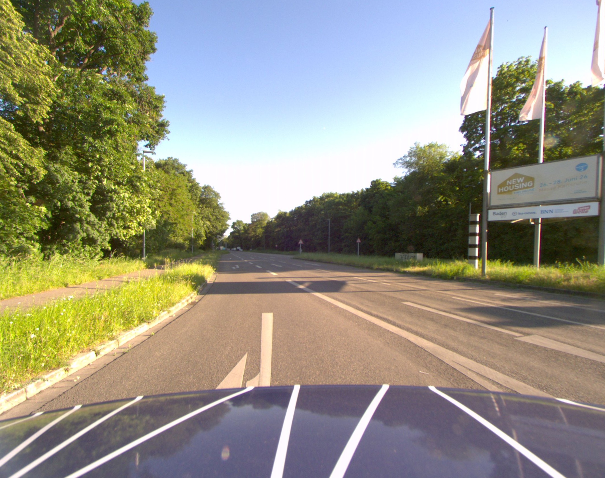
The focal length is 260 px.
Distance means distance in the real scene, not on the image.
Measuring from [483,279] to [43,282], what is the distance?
54.8ft

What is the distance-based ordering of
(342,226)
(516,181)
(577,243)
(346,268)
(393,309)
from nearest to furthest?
1. (393,309)
2. (516,181)
3. (346,268)
4. (577,243)
5. (342,226)

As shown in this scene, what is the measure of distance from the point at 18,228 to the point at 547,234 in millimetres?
35409

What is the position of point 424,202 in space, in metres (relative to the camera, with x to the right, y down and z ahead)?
(16.90, -4.97, 37.03)

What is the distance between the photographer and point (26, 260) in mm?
9736

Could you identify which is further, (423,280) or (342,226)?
(342,226)

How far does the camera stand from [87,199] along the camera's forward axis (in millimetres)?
13391

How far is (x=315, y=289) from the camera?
34.1 ft

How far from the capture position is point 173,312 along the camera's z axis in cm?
667

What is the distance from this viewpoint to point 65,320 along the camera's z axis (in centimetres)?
392

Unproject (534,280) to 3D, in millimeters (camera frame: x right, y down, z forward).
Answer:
(8263, 1493, 9400)

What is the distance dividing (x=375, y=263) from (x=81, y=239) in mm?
17815

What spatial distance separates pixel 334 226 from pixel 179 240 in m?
34.2

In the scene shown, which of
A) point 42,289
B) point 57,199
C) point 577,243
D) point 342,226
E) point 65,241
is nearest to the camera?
point 42,289

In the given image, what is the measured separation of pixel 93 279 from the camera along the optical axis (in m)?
11.1

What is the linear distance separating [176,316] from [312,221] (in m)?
68.3

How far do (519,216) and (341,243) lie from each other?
5093 centimetres

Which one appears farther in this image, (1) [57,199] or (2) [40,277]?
(1) [57,199]

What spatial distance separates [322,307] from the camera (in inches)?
285

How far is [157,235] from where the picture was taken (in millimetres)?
23702

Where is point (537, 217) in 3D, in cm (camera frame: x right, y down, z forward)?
(890, -77, 1012)

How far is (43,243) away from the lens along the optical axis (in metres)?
14.4

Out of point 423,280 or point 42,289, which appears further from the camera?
point 423,280
